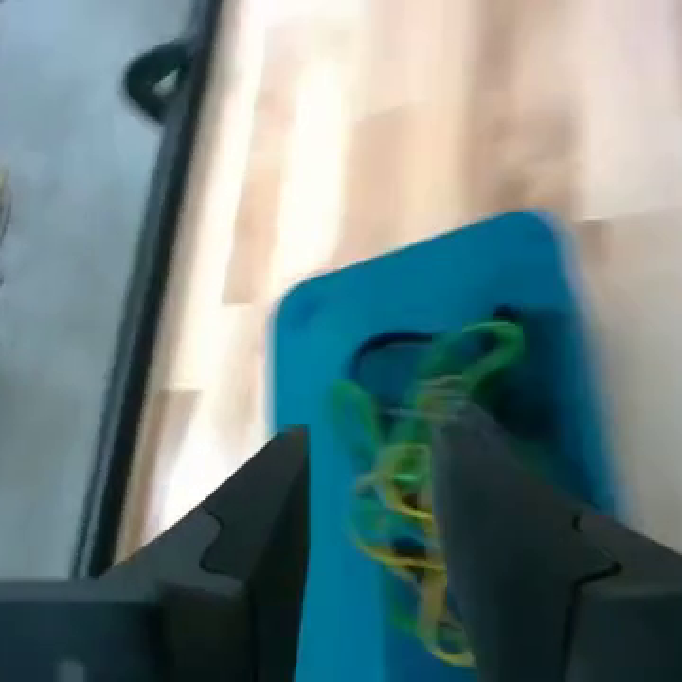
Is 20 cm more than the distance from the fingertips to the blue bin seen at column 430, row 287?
Yes.
